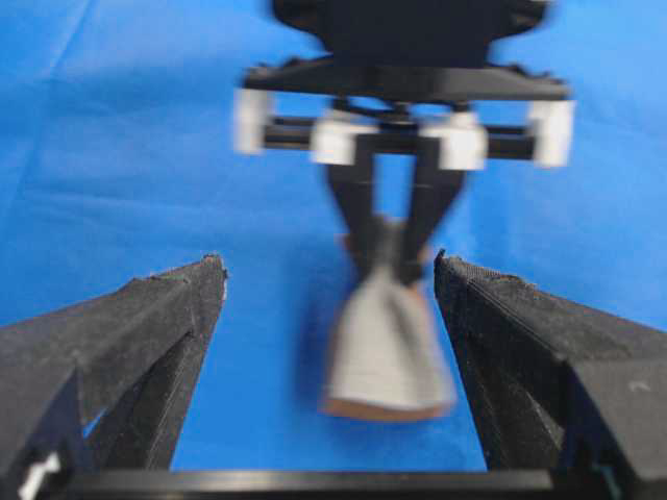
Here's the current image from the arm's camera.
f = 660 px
[INFO] shallower of the point at column 535, row 64 and the point at column 283, row 447: the point at column 283, row 447
[INFO] closest between the point at column 613, row 482 and the point at column 306, row 380: the point at column 613, row 482
[INFO] the point at column 188, row 147 distance from lens: 16 inches
[INFO] foreground pick, the point at column 109, row 30 vs the point at column 509, row 456: the point at column 509, row 456
